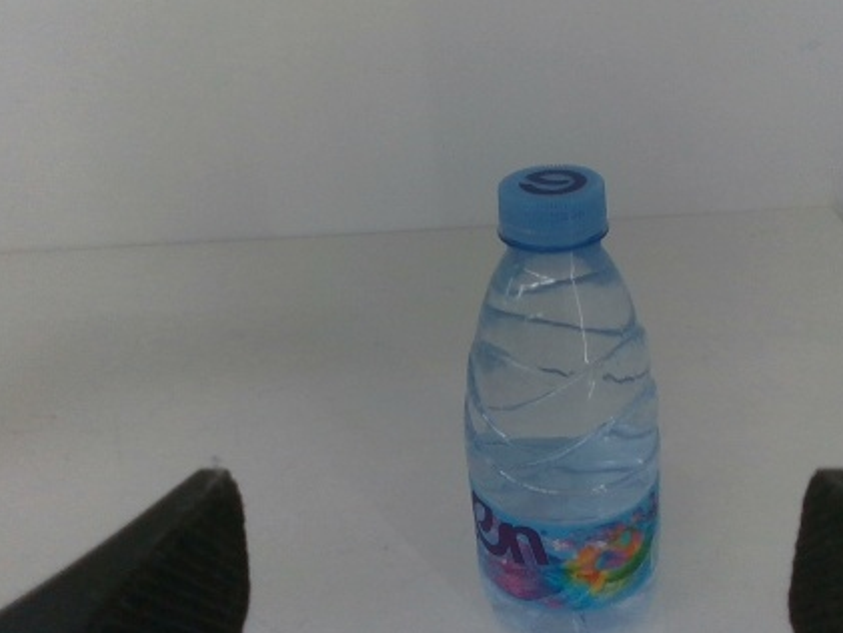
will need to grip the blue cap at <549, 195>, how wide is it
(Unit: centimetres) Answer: Approximately 2.9 centimetres.
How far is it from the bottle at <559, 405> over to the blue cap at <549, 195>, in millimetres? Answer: Best guess: 64 millimetres.
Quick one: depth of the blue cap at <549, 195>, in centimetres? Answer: I'd estimate 24.9 centimetres.
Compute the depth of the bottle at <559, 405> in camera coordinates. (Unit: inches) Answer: 10.6 inches, roughly.
